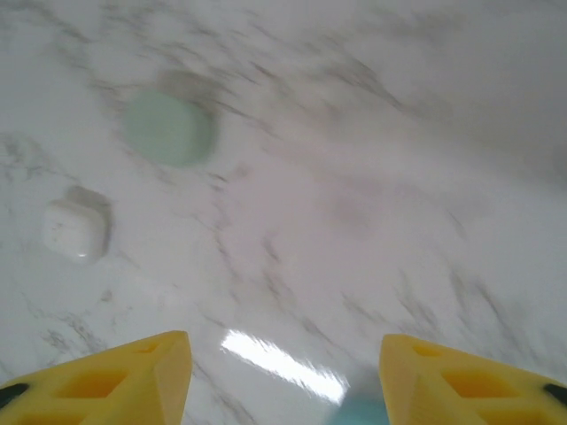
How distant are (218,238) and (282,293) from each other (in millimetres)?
54

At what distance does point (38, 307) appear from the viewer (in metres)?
0.31

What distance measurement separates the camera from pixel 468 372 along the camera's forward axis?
0.07 m

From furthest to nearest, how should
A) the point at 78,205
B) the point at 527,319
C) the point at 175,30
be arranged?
1. the point at 78,205
2. the point at 175,30
3. the point at 527,319

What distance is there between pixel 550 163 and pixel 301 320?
5.53 inches

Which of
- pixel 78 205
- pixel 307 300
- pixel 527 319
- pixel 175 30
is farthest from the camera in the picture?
pixel 78 205

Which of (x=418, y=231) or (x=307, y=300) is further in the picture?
(x=307, y=300)

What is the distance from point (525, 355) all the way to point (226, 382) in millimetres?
166

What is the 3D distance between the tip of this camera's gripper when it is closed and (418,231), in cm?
10.4

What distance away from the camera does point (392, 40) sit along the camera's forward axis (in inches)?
6.74

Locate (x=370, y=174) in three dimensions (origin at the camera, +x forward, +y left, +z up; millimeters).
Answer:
(178, -44, 21)

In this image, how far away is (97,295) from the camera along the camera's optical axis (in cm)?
27.5

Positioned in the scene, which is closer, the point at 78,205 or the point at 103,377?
the point at 103,377

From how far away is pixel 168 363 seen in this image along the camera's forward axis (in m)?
0.08

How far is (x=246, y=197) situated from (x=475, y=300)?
5.18 inches

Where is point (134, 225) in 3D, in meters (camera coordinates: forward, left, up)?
(0.254, 0.109, -0.007)

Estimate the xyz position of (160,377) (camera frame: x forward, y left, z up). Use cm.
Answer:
(7.3, 2.6, -3.4)

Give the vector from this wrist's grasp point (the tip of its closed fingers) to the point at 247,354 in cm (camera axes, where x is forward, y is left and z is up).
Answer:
(12.2, 2.3, -5.1)

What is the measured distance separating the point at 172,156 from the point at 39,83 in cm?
19.2

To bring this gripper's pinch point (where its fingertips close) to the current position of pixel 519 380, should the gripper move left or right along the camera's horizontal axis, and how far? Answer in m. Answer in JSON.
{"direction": "right", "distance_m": 0.044}

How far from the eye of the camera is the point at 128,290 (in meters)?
0.26

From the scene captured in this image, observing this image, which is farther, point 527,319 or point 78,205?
point 78,205

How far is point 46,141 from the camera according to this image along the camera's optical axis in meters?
0.30

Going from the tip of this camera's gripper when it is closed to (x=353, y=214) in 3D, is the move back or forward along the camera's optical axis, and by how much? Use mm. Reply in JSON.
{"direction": "forward", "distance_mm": 90}

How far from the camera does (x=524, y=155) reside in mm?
149

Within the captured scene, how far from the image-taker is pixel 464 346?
0.16m
